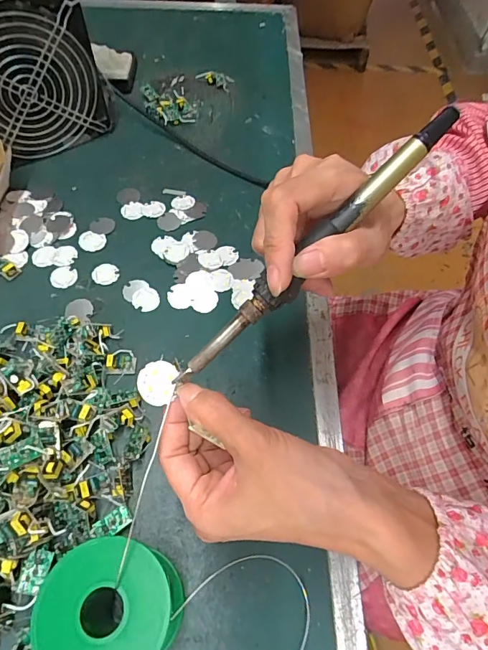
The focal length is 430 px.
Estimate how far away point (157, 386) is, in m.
0.240
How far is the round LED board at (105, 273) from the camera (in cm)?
41.0
